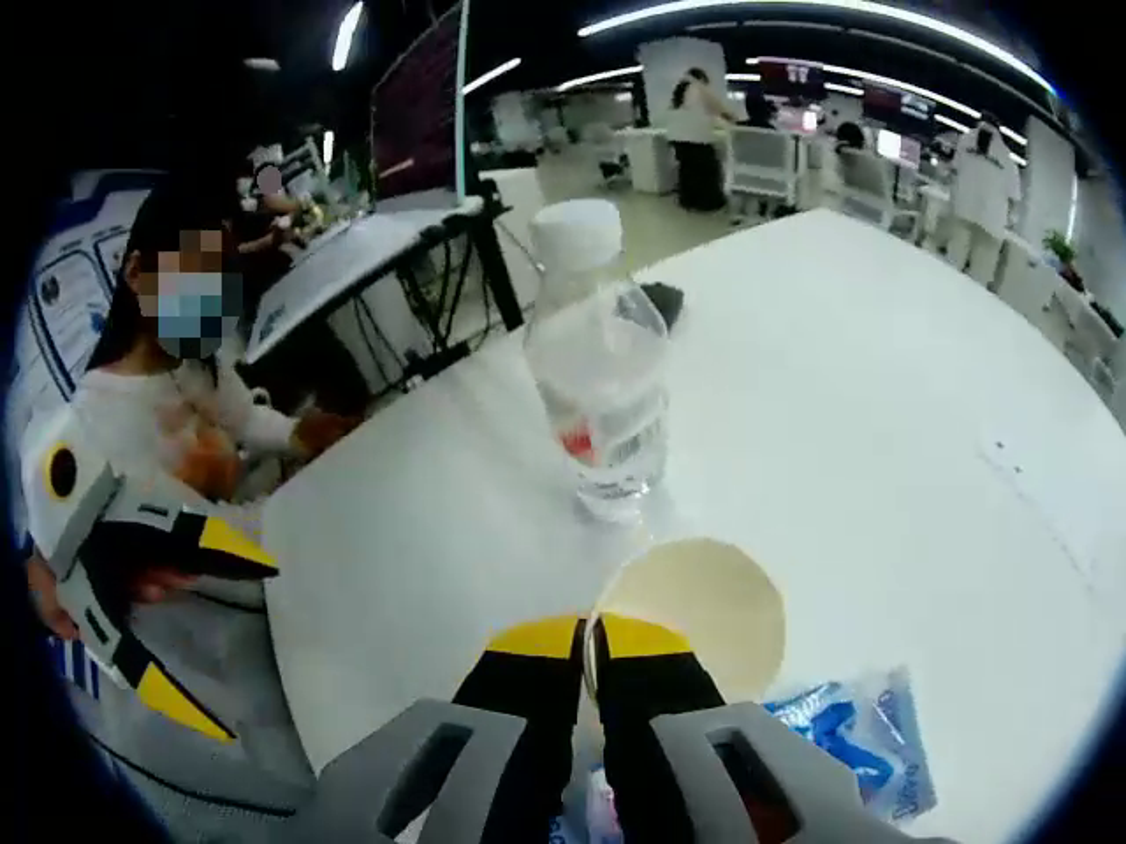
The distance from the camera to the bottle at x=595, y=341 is 134 mm.
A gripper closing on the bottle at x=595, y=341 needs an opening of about 57 mm.
